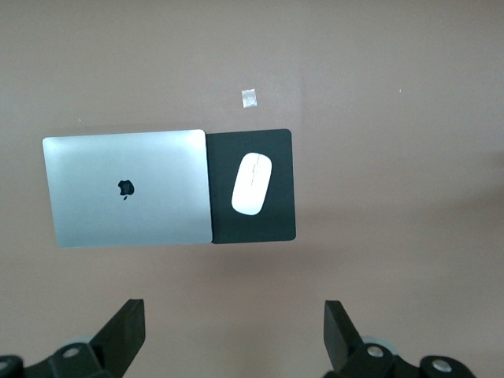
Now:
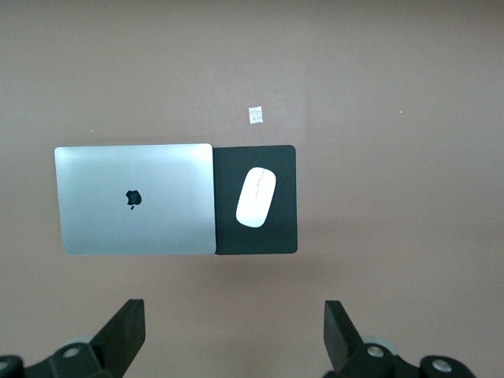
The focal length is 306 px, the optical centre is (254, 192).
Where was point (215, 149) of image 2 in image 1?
[208, 135]
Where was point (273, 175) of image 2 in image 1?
[269, 160]
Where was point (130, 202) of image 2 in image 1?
[122, 193]
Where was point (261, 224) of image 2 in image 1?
[257, 212]
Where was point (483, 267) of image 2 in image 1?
[486, 250]
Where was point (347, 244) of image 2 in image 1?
[347, 230]
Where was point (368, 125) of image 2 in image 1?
[367, 106]
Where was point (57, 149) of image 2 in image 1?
[45, 139]
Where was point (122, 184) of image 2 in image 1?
[113, 174]
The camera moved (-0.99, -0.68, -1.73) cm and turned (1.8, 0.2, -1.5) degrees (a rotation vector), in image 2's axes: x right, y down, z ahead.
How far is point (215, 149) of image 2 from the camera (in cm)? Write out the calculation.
Match in image 1: (208, 135)
Lens distortion: small
Without the rotation = (208, 135) rotated by (-1.8, -0.2, 1.5) degrees = (209, 144)
Parallax in x = 209 - 215 = -6 px, too small to triangulate
Depth ≈ 57.0 cm
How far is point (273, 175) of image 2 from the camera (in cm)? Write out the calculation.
Match in image 1: (269, 160)
Lens distortion: small
Without the rotation = (269, 160) rotated by (-1.8, -0.2, 1.5) degrees = (269, 170)
Parallax in y = 170 - 175 = -5 px, too small to triangulate
Depth ≈ 57.2 cm
